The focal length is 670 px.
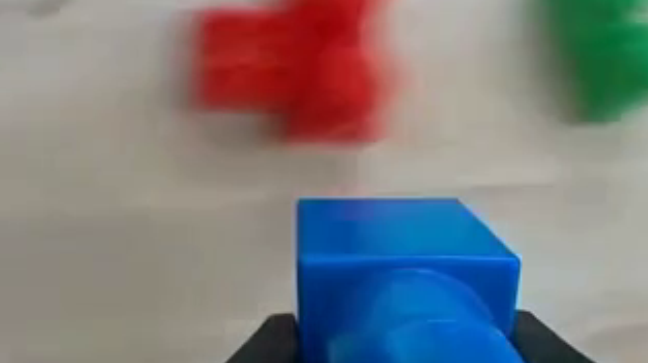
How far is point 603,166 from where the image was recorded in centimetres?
28.2

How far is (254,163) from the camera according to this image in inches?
9.56

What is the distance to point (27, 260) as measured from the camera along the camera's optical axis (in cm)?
21.9

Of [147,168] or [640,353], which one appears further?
[640,353]

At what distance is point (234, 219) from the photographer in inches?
9.37

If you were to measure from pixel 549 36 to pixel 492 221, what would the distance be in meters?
0.083

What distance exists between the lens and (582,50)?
26.6cm

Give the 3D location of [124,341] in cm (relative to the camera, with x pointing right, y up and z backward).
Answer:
(-6.7, -5.4, -22.3)

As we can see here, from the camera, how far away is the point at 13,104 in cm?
22.4

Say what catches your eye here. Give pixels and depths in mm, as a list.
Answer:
- blue studded brick (407,273): 89 mm

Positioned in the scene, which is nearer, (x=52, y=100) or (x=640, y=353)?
(x=52, y=100)

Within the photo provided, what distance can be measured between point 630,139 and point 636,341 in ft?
0.283

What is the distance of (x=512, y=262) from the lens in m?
0.089

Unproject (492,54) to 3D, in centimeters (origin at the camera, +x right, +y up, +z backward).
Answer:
(6.8, 5.1, -27.4)

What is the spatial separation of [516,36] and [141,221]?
167 millimetres

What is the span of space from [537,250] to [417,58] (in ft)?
0.297

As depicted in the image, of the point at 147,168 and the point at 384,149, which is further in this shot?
the point at 384,149

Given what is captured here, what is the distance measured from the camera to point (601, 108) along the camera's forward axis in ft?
0.897
